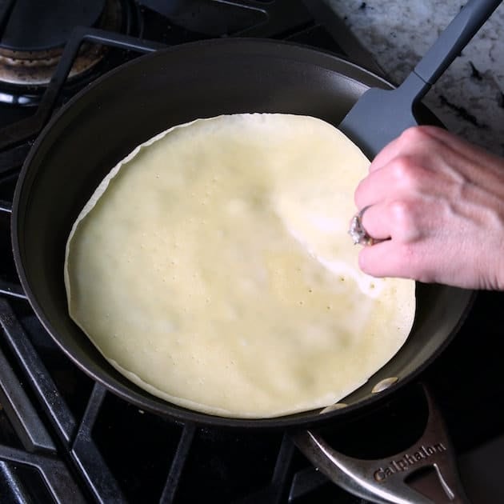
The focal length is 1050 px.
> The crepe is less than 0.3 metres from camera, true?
No.
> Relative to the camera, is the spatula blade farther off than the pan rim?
Yes.
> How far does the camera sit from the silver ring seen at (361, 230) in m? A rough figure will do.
0.64 metres.
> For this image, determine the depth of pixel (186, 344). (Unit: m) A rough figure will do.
0.67 metres.
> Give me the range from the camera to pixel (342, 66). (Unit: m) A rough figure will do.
0.73 metres.
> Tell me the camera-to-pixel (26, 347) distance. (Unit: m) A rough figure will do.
0.66 metres.
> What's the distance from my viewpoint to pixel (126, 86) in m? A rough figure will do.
0.73 metres.
